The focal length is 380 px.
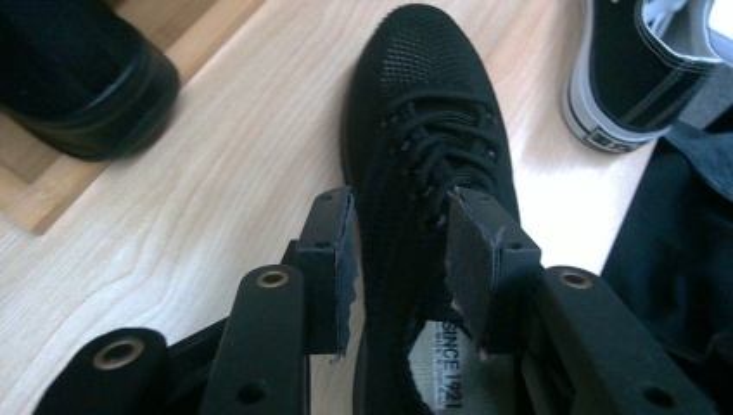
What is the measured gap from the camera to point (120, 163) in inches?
9.38

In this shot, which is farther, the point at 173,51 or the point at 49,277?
the point at 173,51

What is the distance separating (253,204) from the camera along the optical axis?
23.6 cm

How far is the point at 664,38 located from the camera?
0.219 meters

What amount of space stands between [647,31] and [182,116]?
0.935 feet

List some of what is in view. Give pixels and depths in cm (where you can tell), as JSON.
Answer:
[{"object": "black mesh shoe", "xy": [422, 104]}, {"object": "black leather shoe", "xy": [78, 78], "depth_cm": 17.9}]

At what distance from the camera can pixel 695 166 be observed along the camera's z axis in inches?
11.67

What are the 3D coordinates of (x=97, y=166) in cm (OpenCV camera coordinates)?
(-16.7, -2.6, 23.1)

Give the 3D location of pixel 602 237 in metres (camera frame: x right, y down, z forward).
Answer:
(0.154, 0.019, 0.243)

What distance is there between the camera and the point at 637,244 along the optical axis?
0.260 meters

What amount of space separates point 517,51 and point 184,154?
25.1 centimetres

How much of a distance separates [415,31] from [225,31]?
5.52 inches

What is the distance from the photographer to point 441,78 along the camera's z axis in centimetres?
19.6

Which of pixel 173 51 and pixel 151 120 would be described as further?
pixel 173 51

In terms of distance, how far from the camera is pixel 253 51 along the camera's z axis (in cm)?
26.8

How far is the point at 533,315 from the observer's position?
7.5 cm

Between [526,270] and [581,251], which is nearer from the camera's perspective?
[526,270]

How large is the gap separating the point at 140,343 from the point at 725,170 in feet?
1.323
